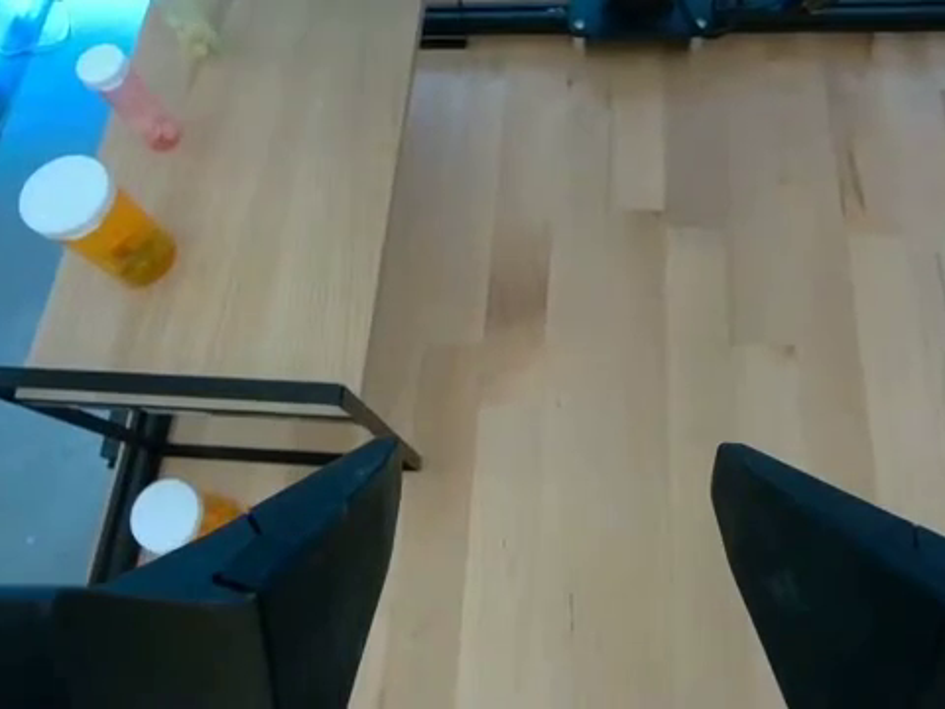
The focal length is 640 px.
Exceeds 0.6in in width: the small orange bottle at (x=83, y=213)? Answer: Yep
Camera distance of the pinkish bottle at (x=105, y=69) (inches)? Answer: 14in
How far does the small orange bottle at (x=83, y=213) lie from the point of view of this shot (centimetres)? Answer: 32cm
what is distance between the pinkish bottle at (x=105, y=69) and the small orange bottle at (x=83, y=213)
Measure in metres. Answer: 0.10m
